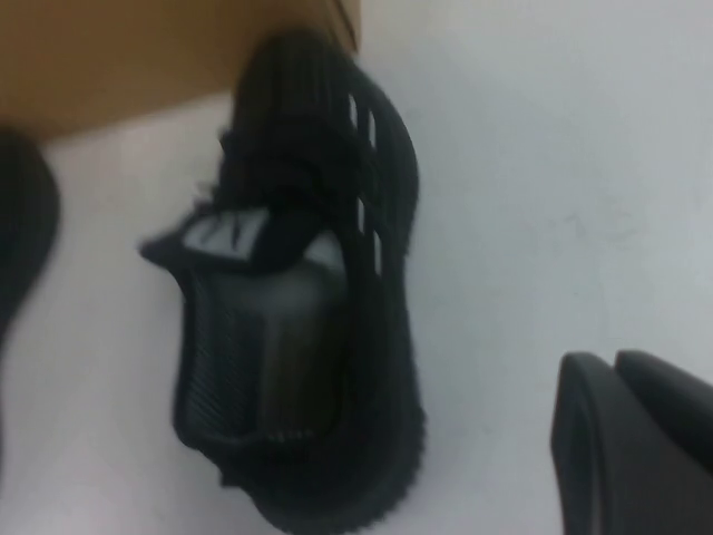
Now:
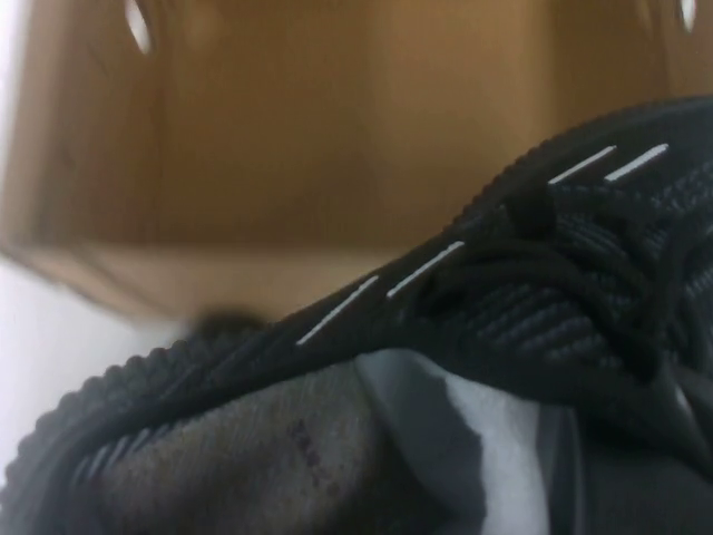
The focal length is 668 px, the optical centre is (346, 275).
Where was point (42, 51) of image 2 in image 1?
out of view
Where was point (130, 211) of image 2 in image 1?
out of view
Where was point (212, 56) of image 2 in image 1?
out of view
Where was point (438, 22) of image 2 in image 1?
out of view
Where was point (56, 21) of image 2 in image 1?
out of view
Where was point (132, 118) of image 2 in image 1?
out of view
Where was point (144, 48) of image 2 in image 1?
out of view
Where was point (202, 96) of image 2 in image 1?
out of view
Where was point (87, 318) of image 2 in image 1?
out of view
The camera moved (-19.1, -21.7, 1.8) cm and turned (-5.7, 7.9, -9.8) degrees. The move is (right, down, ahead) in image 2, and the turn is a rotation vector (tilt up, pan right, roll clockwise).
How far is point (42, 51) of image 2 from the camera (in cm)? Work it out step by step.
Match in image 1: out of view, so can't triangulate
Estimated depth ≈ 31.2 cm
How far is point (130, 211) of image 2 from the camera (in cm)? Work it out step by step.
Match in image 1: out of view, so can't triangulate
Estimated depth ≈ 38.9 cm
